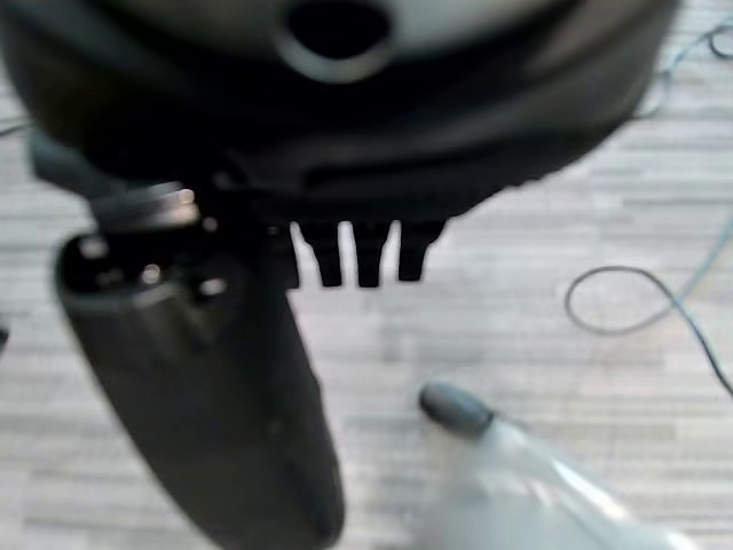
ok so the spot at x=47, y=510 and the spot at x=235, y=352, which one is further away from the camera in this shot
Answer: The spot at x=47, y=510.
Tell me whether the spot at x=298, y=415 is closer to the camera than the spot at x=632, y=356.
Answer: Yes.
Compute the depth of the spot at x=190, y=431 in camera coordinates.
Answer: 6.1 centimetres.
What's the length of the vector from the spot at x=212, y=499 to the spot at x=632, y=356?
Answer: 72.9 centimetres.
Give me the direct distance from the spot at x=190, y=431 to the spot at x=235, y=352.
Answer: 1.7 centimetres.
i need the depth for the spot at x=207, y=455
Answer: 6.5 centimetres.
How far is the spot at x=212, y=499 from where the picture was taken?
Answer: 7.1 centimetres.
